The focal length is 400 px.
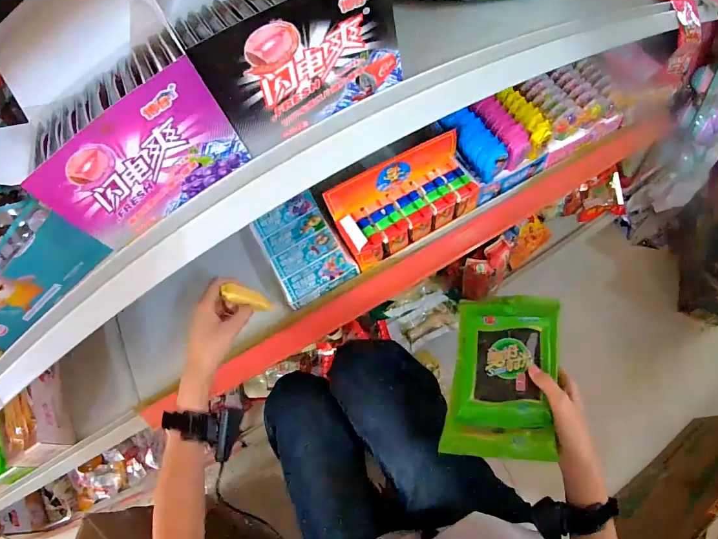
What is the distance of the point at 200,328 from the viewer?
46.2cm

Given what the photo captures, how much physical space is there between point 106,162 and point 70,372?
22.28 inches

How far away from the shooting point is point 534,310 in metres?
0.47

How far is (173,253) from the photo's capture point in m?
0.30

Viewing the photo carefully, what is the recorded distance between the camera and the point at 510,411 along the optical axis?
405 mm

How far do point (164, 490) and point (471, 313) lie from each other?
1.398ft

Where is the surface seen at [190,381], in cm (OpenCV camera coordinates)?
(-19.6, 12.9, 42.0)

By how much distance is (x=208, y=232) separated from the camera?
303mm

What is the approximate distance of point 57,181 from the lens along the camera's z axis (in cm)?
20.5

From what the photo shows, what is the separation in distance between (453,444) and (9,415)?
30.86 inches

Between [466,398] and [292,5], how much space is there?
0.42 m

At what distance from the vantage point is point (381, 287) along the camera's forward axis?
1.959 feet

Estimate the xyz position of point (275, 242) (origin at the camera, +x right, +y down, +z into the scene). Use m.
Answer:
(-0.124, -0.041, 0.589)

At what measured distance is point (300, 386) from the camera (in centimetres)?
58.5

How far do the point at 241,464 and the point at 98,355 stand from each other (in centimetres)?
48.6

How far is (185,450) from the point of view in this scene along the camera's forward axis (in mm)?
389

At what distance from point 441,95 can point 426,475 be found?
46.7 cm

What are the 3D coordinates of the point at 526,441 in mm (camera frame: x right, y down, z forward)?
(200, 195, 404)
